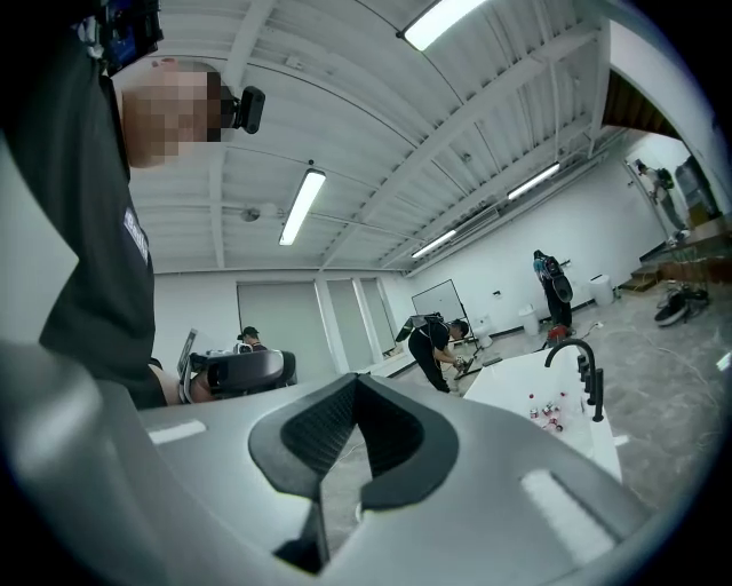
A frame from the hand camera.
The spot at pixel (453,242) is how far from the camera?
4.18m
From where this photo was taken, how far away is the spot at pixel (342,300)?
4.16m
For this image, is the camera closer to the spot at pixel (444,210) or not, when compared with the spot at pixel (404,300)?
Yes
